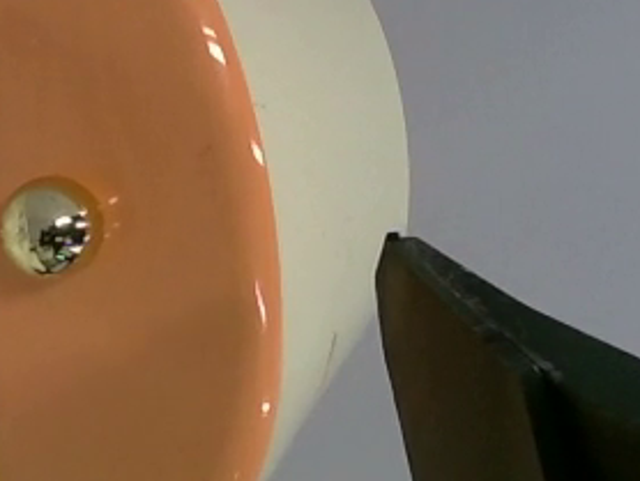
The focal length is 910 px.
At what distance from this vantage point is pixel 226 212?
19.2cm

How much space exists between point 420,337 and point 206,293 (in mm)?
80

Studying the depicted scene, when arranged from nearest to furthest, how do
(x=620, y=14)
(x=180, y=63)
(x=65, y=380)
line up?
(x=180, y=63)
(x=65, y=380)
(x=620, y=14)

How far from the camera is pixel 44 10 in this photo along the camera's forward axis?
19.1 cm

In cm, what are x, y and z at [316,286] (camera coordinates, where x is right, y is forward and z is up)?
(-0.1, 22.2, -1.1)

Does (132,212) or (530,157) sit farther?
(530,157)

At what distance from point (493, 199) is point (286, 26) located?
0.312m

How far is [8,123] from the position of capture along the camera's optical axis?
19.9 centimetres

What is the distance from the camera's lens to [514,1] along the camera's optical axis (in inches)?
19.73

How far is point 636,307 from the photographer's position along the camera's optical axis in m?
0.510

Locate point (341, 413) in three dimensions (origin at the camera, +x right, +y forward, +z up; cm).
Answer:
(1.1, 56.5, -10.1)

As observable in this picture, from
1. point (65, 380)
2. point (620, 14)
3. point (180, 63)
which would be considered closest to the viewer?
point (180, 63)

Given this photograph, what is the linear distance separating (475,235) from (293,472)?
0.185 m

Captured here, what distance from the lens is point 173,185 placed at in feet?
0.632

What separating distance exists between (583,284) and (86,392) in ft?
1.187

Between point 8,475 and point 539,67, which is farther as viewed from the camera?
point 539,67

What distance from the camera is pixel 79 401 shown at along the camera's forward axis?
210mm

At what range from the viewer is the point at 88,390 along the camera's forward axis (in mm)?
208

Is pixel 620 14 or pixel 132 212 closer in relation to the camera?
pixel 132 212

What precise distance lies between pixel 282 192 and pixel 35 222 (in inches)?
2.11

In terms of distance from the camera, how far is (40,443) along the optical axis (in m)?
0.215

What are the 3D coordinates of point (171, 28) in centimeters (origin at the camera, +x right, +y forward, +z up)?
(-3.1, 18.6, 4.4)
